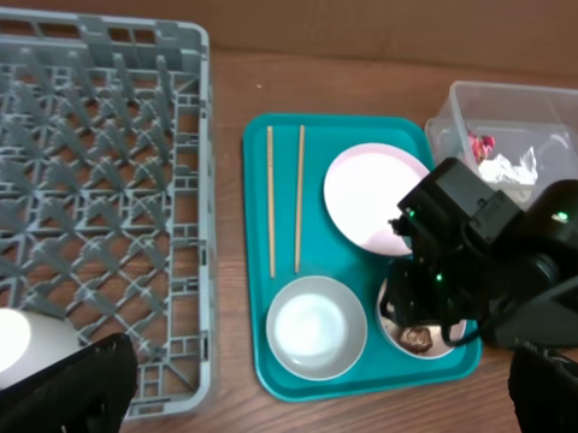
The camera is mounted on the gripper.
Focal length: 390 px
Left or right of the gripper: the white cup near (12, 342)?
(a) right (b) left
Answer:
(b)
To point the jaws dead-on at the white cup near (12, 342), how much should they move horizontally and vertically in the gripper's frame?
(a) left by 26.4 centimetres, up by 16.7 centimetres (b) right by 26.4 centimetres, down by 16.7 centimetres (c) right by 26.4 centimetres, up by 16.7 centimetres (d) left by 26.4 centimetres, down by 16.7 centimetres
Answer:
(d)
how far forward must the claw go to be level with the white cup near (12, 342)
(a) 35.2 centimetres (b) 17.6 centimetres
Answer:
(b)
